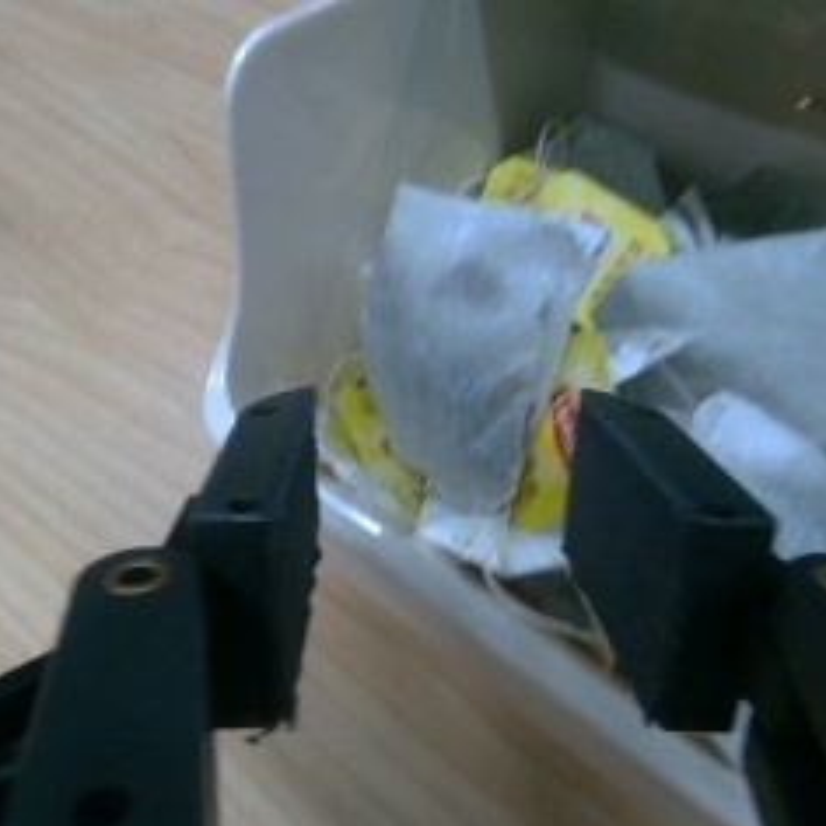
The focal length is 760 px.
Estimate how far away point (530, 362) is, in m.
0.118
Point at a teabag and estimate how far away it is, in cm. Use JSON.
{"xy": [481, 271], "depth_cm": 12.2}
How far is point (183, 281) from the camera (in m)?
0.248
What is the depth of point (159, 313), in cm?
23.9
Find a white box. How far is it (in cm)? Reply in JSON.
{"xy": [390, 92], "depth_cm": 13.9}
